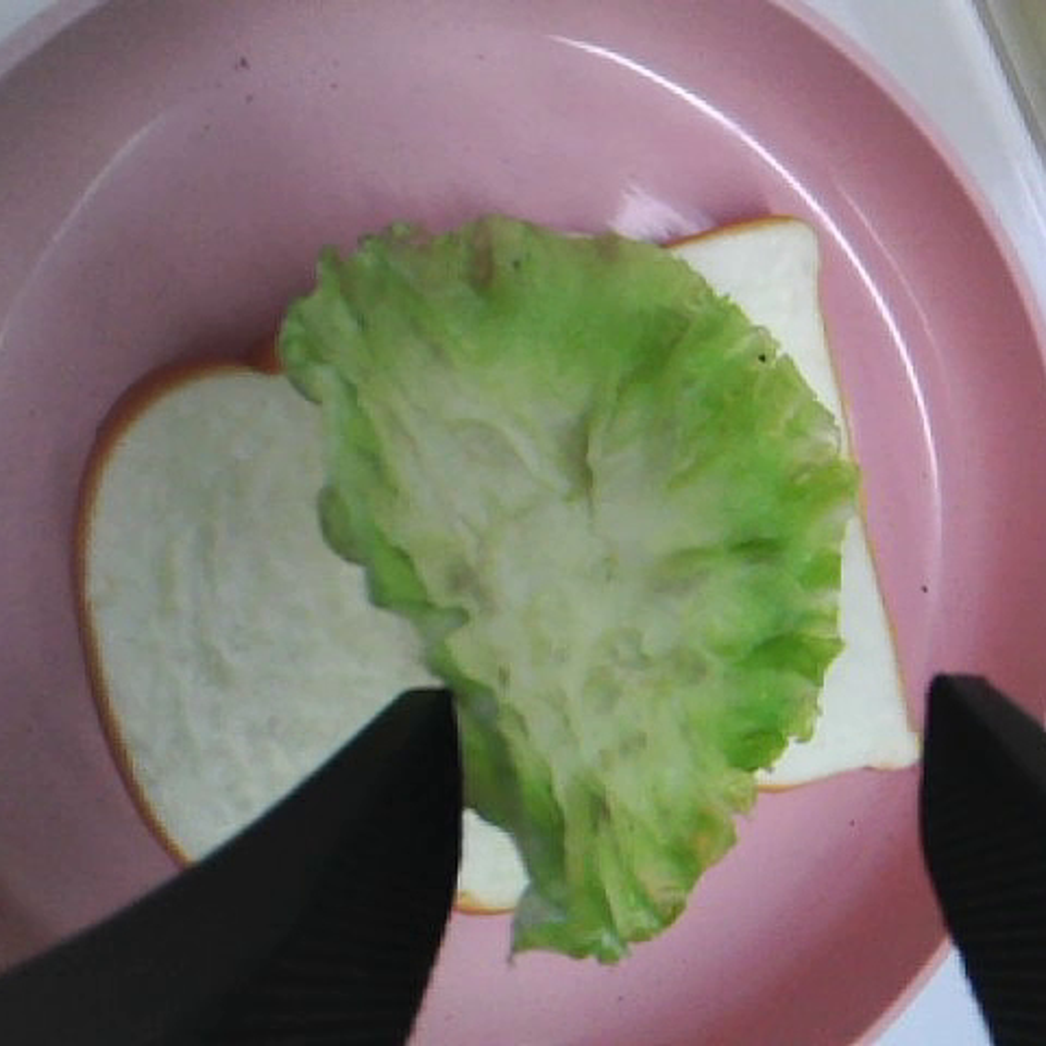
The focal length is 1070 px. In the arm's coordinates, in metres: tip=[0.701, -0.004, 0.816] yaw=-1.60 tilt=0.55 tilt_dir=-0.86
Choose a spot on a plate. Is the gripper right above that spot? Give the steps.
Plate: at (181, 147)
Where the gripper would land: (491, 650)
Gap right in the picture ≈ -0.050 m
Gap up in the picture ≈ 0.081 m
Picture right, in the arm's axes = (cos(yaw), sin(yaw)) = (cos(-1.60), sin(-1.60)) = (-0.029, -1.000)
Picture up, in the arm's axes = (-sin(yaw), cos(yaw)) = (1.000, -0.029)
Move = gap right × picture right + gap up × picture up = -0.050 × (-0.029, -1.000) + 0.081 × (1.000, -0.029) = (0.082, 0.048) m
Goal = tip + move = (0.701, -0.004) + (0.082, 0.048) = (0.783, 0.044) m
Length of the move = √(0.082² + 0.048²) = 0.095 m
Lined up (within 0.02 m)? 0.095 ≥ 0.02, so no
